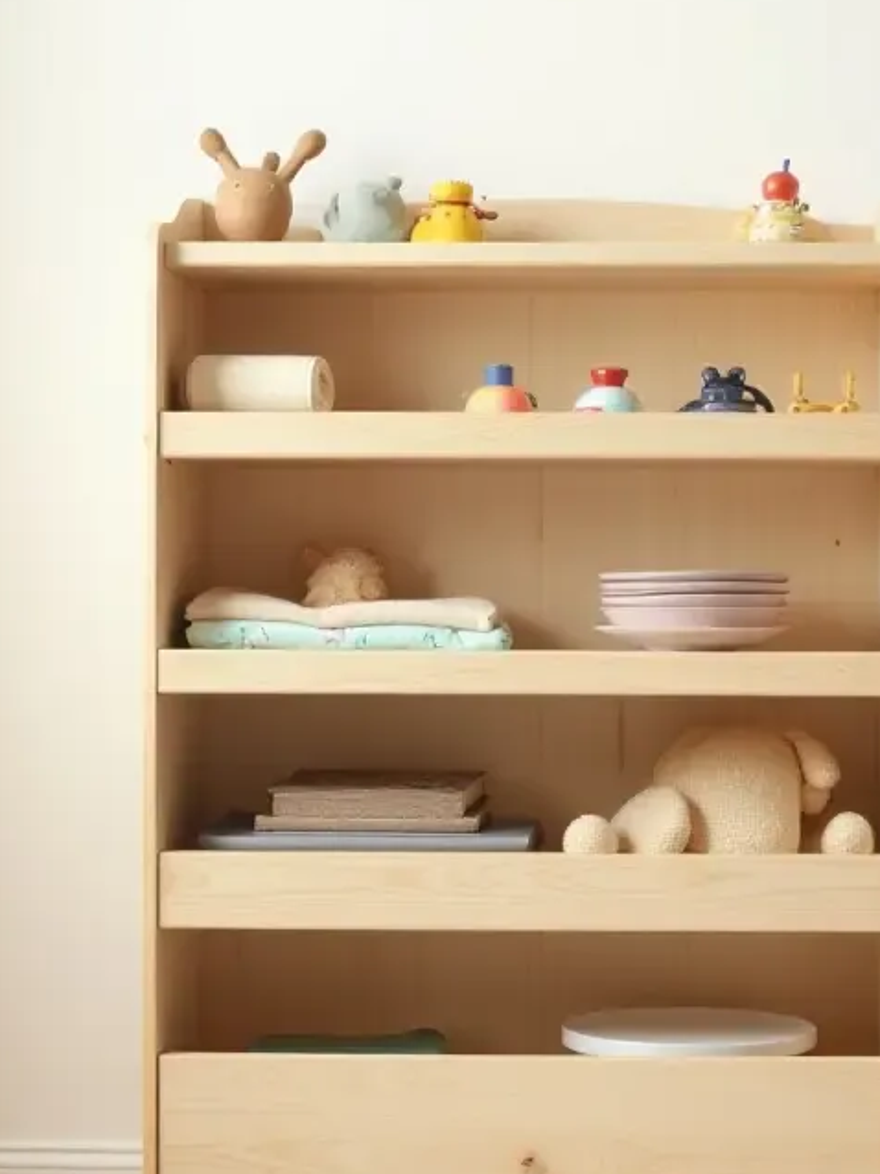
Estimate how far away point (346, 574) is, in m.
2.88
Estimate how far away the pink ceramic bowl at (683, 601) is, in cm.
274.2
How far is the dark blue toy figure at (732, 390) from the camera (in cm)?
278.5
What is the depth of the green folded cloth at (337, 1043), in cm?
288.9
